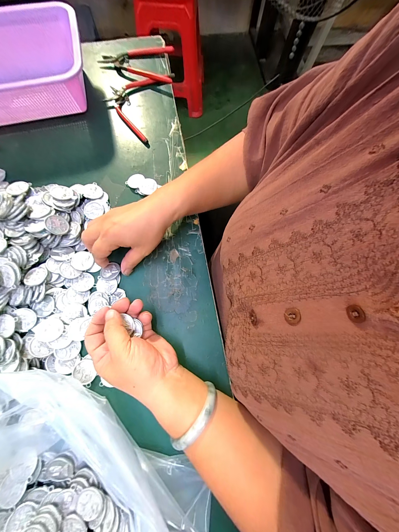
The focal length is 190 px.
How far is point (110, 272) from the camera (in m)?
0.283
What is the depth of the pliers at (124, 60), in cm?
39.2
